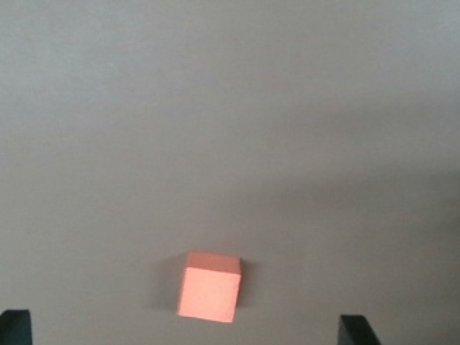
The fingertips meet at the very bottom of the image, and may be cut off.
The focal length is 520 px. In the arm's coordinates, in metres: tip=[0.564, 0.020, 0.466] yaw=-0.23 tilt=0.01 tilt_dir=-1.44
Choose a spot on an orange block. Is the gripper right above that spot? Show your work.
Orange block: pixel (212, 274)
Spot straight below the gripper: (210, 159)
Offset right in the picture ~ 0.002 m
Offset up in the picture ~ -0.126 m
Picture right, in the arm's axes = (cos(yaw), sin(yaw)) = (cos(-0.23), sin(-0.23)) = (0.974, -0.228)
Picture up, in the arm's axes = (-sin(yaw), cos(yaw)) = (0.228, 0.974)
Move = offset right * picture right + offset up * picture up = 0.002 * (0.974, -0.228) + (-0.126) * (0.228, 0.974) = (-0.027, -0.123) m
Goal = tip + move = (0.564, 0.020) + (-0.027, -0.123) = (0.537, -0.103) m
Distance to move = sqrt((-0.027)**2 + (-0.123)**2) = 0.126 m
Lined up (within 0.02 m)? 0.126 >= 0.02, so no
